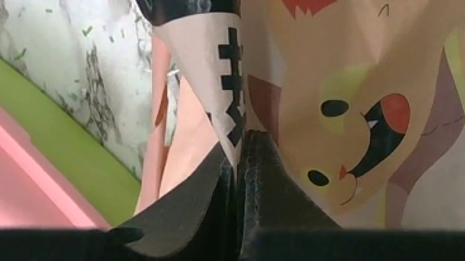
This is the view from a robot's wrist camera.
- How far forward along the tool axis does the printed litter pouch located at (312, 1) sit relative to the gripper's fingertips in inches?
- 1.3 inches
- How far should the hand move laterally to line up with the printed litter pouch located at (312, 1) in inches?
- Right: 0.8 inches
